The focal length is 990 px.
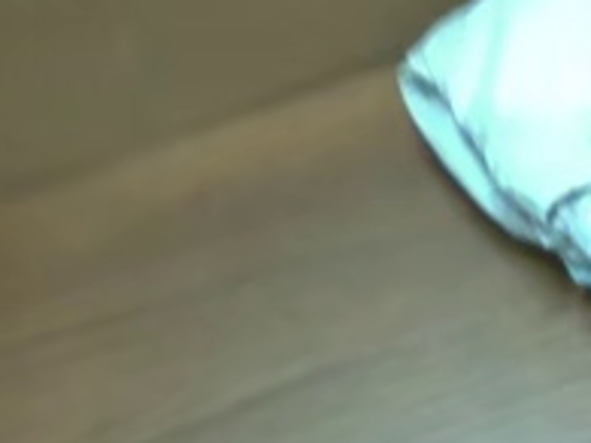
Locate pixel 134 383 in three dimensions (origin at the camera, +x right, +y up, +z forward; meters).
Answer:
(-0.120, -0.120, 0.717)

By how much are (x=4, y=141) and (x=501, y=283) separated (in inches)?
16.38

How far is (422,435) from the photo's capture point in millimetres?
642

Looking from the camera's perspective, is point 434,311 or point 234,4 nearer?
point 434,311

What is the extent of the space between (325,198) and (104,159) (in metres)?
0.211

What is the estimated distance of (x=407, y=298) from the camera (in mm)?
702

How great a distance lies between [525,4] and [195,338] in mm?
330

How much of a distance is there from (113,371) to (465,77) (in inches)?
12.97

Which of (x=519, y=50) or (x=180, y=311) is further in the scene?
(x=180, y=311)

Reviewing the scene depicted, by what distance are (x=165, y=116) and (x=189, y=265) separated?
140 mm

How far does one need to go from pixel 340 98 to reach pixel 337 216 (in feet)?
0.389

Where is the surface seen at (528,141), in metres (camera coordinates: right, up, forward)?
(0.143, 0.050, 0.639)

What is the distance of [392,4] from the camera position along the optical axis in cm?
78.4

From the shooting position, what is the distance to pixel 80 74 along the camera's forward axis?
2.514 ft

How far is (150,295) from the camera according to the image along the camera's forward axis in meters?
0.759

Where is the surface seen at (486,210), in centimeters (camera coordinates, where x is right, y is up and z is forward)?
(13.4, 0.7, 72.9)

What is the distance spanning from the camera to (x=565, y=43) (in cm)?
67.6

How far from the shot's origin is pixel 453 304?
692mm

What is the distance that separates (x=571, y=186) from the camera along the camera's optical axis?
1.985 feet

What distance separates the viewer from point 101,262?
792 mm
